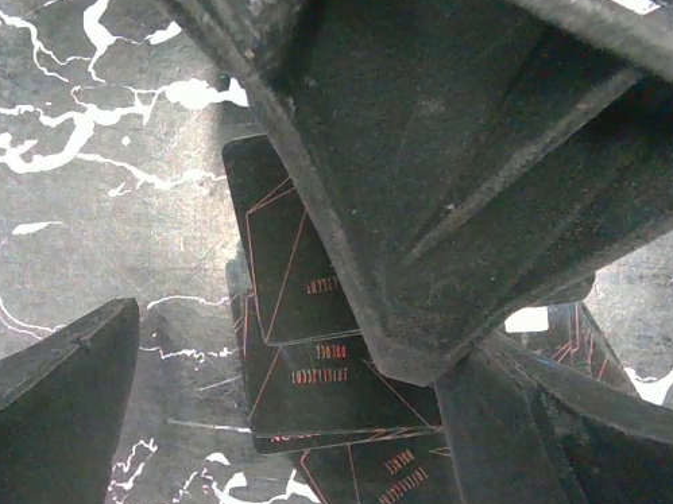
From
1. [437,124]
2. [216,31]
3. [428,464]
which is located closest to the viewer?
[216,31]

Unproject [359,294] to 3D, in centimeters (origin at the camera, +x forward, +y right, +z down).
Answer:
(10.1, 0.4, 0.7)

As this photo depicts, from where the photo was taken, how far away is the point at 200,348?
0.163 m

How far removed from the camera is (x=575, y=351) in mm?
155

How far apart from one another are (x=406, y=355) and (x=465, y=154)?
1.76 inches

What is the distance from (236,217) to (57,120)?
0.206 feet

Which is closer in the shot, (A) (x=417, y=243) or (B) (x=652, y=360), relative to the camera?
(A) (x=417, y=243)

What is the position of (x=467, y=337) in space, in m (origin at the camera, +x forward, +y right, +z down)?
(0.110, 0.024, 0.016)

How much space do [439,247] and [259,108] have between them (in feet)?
0.134

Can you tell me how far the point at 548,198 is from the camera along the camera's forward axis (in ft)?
0.295

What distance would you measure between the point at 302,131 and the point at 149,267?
4.12 inches

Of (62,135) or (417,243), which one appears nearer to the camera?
(417,243)

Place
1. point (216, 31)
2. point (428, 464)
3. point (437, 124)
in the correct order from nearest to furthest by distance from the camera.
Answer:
1. point (216, 31)
2. point (437, 124)
3. point (428, 464)

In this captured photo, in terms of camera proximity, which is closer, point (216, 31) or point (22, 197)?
point (216, 31)

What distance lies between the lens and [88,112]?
0.163 m

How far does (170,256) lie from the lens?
16.3 cm

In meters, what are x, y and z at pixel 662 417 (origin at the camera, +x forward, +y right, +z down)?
(0.083, 0.045, 0.023)

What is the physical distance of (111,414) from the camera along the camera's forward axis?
12.7 centimetres

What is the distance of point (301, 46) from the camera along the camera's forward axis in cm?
7.0

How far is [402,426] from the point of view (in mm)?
154

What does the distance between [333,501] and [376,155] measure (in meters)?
0.110

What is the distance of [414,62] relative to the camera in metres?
0.075

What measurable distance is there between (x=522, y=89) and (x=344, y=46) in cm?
2.3
